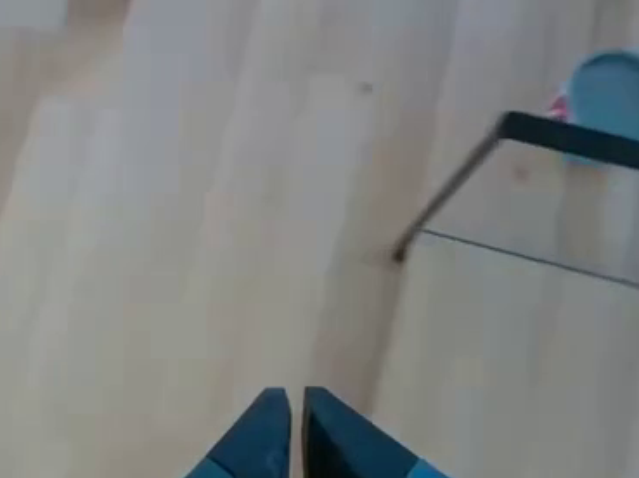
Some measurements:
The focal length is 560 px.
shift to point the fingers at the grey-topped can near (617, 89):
23.7 centimetres to the right / 7.0 centimetres up
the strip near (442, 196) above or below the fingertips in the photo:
Above
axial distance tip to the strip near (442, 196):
18.1 centimetres
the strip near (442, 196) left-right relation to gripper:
Right
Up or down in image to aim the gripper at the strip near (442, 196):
Up
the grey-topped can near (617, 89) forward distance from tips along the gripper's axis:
29.6 centimetres
